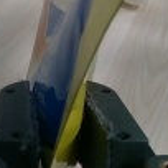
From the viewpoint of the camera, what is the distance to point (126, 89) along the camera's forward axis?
301 millimetres

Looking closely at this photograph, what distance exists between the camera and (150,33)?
393 millimetres

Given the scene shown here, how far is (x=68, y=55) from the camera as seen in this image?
8.3 cm

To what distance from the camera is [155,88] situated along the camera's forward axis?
321 mm

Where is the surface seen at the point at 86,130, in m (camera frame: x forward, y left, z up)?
(0.096, 0.000, -0.012)

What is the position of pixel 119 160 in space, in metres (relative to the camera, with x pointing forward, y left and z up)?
(0.080, -0.007, -0.017)

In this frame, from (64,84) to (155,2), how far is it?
39.8 cm

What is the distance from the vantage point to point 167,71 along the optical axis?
1.151 ft

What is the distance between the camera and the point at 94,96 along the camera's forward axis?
0.341 feet

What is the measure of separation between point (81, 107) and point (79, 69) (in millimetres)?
13

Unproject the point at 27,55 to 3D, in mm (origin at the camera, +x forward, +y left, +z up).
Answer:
(279, 45, 23)

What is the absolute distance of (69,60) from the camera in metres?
0.083

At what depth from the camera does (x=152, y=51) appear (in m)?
0.366

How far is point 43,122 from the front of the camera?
0.093m

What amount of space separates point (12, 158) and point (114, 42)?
0.280m
